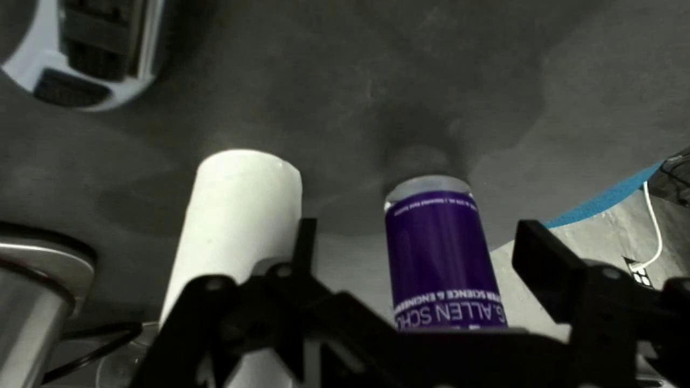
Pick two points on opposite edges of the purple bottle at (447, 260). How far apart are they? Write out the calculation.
True size: about 4.8 cm
Opposite edges: (389, 266), (489, 256)
Size in the image = sqrt((489 - 389)^2 + (266 - 256)^2) = 100 px
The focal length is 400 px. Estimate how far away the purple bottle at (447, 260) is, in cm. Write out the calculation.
Distance = focal length * true size / size in the image = 400 * 4.8 / 100 = 19.2 cm
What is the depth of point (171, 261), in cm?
28.2
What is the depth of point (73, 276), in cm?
25.9
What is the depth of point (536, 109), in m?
0.17
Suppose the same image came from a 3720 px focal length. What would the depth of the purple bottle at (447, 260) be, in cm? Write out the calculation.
Distance = focal length * true size / size in the image = 3720 * 4.8 / 100 = 178.6 cm
